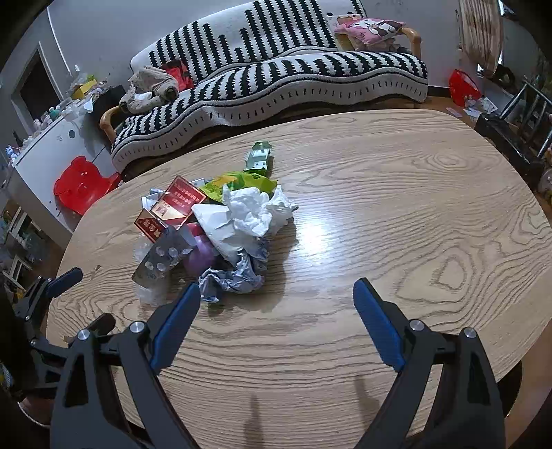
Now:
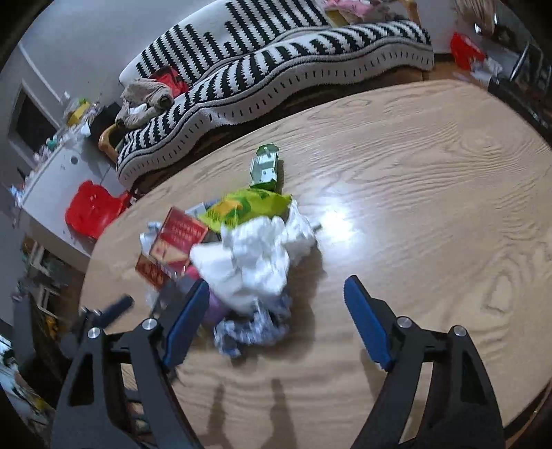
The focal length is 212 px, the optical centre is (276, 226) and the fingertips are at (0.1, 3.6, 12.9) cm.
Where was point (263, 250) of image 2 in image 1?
[252, 210]
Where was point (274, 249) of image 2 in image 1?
[261, 209]
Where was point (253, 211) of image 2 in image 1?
[245, 186]
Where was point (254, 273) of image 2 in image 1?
[244, 222]
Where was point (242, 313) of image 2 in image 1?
[228, 258]
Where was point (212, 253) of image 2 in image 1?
[211, 208]
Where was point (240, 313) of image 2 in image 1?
[226, 257]
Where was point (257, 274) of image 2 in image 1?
[246, 223]
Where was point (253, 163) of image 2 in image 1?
[248, 155]
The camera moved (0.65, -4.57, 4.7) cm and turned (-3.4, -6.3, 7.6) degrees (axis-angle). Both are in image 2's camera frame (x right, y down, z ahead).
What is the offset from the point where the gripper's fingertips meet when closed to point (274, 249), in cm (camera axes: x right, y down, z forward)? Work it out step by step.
In image 1: (261, 209)
Lens distortion: small
With the camera's turn undone = (261, 209) rotated by (3.4, 6.3, -7.6) degrees = (281, 197)
Disparity in y = 197 - 249 = -52 px
Pixels from centre = 197 - 226 = -29 px
Depth = (focal length * move down - pixels from centre * move ahead) / disparity = (212 * (-4.57) - (-29) * 4.7) / (-52) = (-968.84 - (-136.3)) / (-52) = -832.54 / (-52) = 16.0 cm
Right of the camera = (x - centre x) * depth / focal length = (274 - 276) * 16.0 / 212 = -0.2 cm
Down from the camera = (y - centre y) * depth / focal length = (249 - 226) * 16.0 / 212 = 1.7 cm
From the fingertips = (right, down, depth) - fingertips = (-0.2, 1.7, 16.0) - (0.1, 3.6, 12.9) = (-0.3, -1.9, 3.1) cm
If I closed now, would that point be between the fingertips? no
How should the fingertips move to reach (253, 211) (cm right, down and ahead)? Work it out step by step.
In image 1: (245, 186)
Lens distortion: small
With the camera's turn undone = (245, 186) rotated by (3.4, 6.3, -7.6) degrees = (262, 176)
Disparity in y = 176 - 211 = -35 px
Pixels from centre = 176 - 226 = -50 px
Depth = (focal length * move down - pixels from centre * move ahead) / disparity = (212 * (-4.57) - (-50) * 4.7) / (-35) = (-968.84 - (-235)) / (-35) = -733.84 / (-35) = 21.0 cm
Right of the camera = (x - centre x) * depth / focal length = (253 - 276) * 21.0 / 212 = -2.3 cm
Down from the camera = (y - centre y) * depth / focal length = (211 - 226) * 21.0 / 212 = -1.5 cm
From the fingertips = (right, down, depth) - fingertips = (-2.3, -1.5, 21.0) - (0.1, 3.6, 12.9) = (-2.4, -5.1, 8.1) cm
If I closed now, would that point be between the fingertips? no
